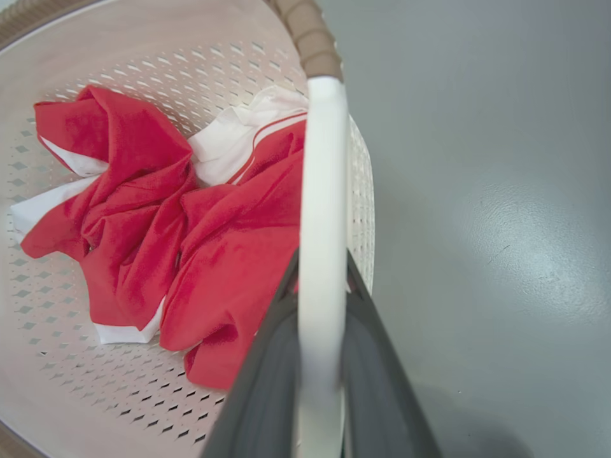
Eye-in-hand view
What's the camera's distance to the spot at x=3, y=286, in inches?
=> Approx. 9.1 in
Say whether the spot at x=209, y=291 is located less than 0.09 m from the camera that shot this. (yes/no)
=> No
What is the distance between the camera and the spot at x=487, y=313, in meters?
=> Approx. 0.229 m
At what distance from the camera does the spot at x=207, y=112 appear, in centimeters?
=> Approx. 22.9 cm
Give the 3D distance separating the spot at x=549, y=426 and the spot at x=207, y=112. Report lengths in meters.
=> Approx. 0.333 m
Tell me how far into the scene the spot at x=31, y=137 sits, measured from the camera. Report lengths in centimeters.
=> Approx. 22.6 cm
